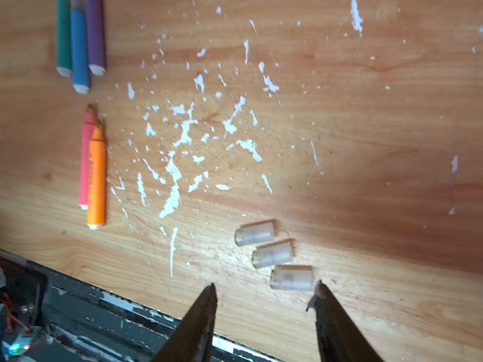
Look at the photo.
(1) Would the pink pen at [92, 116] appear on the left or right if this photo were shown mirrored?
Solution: right
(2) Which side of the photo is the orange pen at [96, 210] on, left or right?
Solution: left
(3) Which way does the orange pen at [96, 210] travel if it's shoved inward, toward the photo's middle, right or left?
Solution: right
